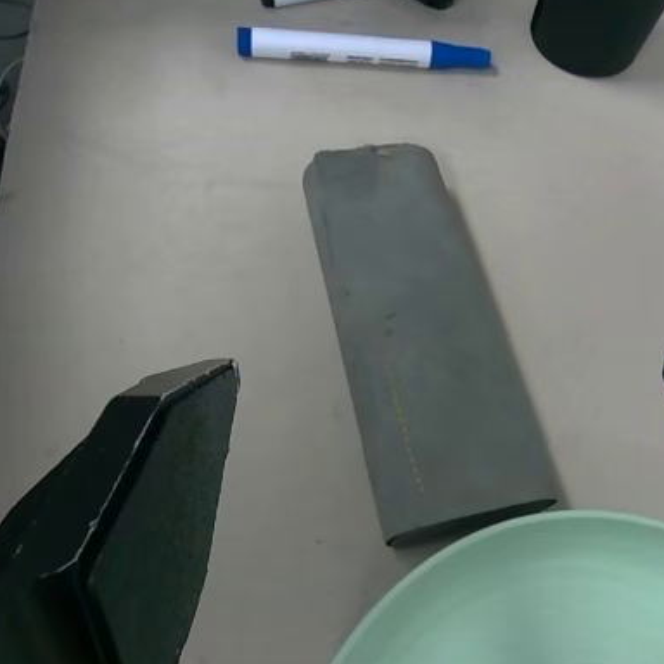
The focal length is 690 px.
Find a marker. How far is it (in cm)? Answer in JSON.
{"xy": [256, 42], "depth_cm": 31.3}
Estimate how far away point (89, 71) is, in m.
0.305
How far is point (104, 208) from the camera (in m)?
0.271
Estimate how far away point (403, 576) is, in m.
0.218
